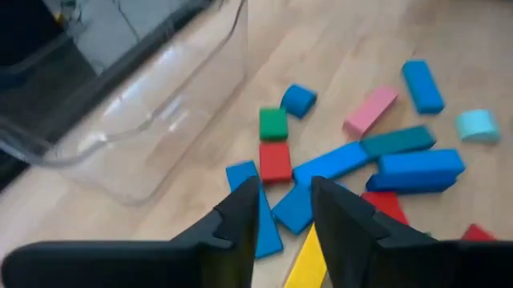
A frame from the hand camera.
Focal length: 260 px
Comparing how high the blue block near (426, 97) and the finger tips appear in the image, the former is higher.
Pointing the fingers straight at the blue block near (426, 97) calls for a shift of 7 inches to the right and 0 inches up.
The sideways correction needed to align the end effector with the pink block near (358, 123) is 4 inches to the right.
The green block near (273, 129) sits 7 inches from the gripper's fingertips.
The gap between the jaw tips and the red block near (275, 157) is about 6 inches.
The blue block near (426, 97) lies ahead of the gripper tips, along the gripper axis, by 8 inches.
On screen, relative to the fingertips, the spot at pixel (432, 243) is lower.
